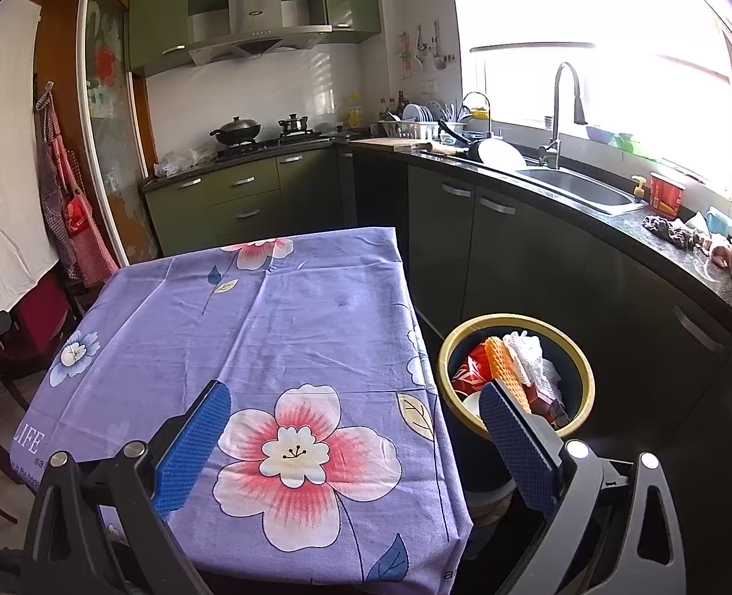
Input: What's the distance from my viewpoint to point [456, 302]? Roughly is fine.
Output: 111 centimeters.
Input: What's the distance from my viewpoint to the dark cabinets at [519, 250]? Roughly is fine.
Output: 75 centimeters.
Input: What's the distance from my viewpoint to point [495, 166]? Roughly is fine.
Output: 87 centimeters.
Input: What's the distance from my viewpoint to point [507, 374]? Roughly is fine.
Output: 35 centimeters.
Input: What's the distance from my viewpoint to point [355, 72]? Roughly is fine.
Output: 202 centimeters.
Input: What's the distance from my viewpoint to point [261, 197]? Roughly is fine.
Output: 180 centimeters.
